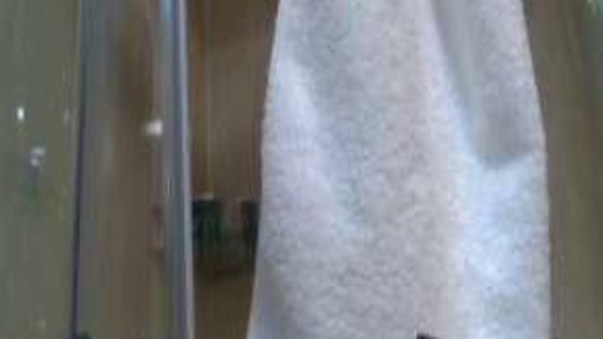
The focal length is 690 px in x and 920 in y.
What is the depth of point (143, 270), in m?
0.549
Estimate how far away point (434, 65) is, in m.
0.467
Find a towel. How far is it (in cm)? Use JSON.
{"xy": [407, 197], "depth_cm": 40.9}
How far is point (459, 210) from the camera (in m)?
0.440
